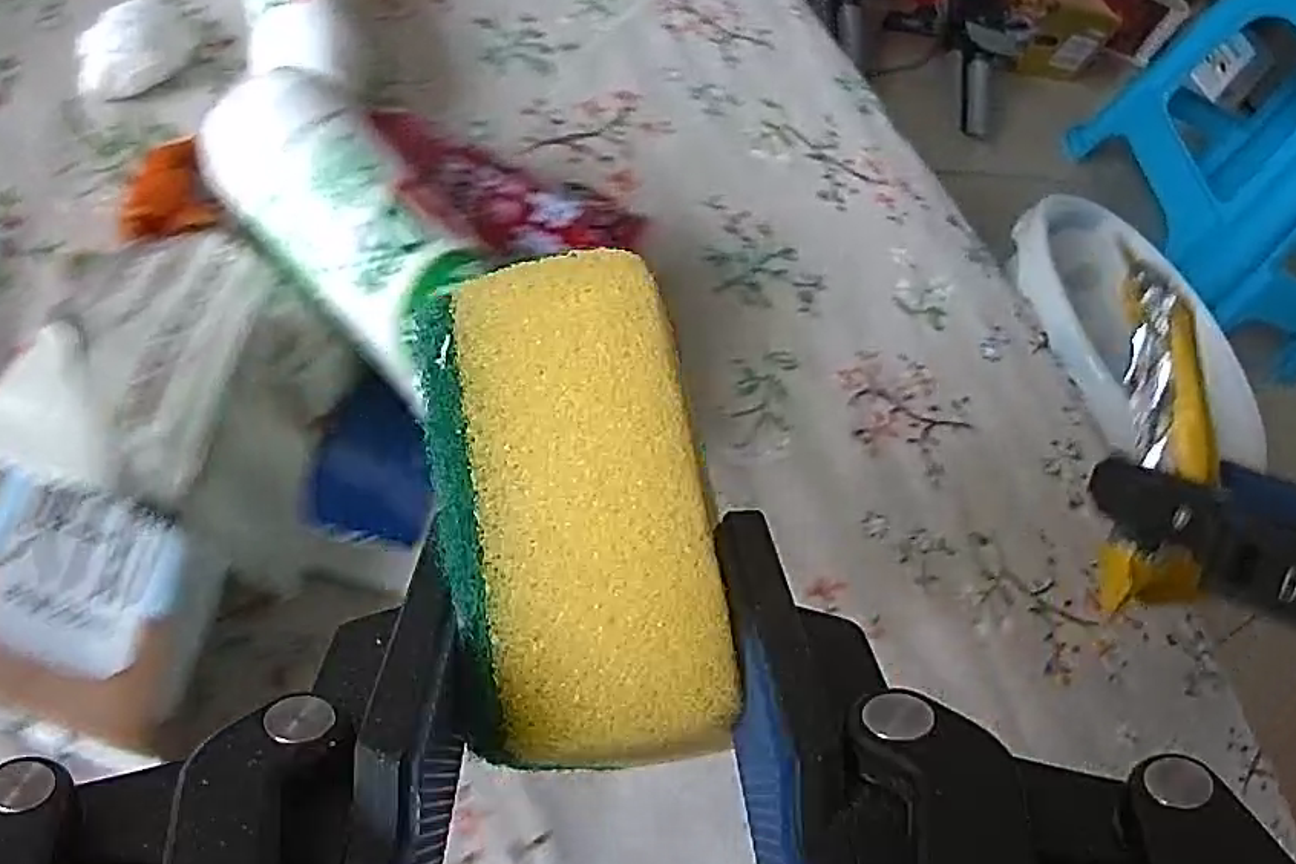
width across the yellow-green sponge ... 2.9 cm
the blue stool distance from viewpoint ... 88.0 cm
